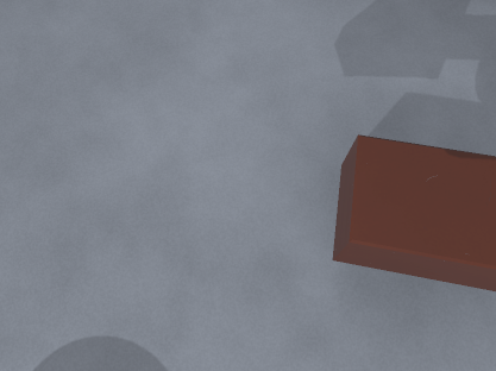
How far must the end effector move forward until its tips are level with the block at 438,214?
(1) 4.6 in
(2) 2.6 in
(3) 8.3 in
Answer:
(2) 2.6 in
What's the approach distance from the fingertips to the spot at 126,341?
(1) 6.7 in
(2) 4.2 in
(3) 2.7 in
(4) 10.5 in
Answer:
(3) 2.7 in
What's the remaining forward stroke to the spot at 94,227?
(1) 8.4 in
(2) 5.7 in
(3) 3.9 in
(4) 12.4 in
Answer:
(3) 3.9 in
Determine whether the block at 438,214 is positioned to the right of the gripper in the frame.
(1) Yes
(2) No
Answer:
(1) Yes
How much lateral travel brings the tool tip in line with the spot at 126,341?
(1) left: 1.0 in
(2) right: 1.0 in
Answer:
(1) left: 1.0 in
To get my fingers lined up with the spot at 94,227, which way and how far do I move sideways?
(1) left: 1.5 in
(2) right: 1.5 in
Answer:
(1) left: 1.5 in
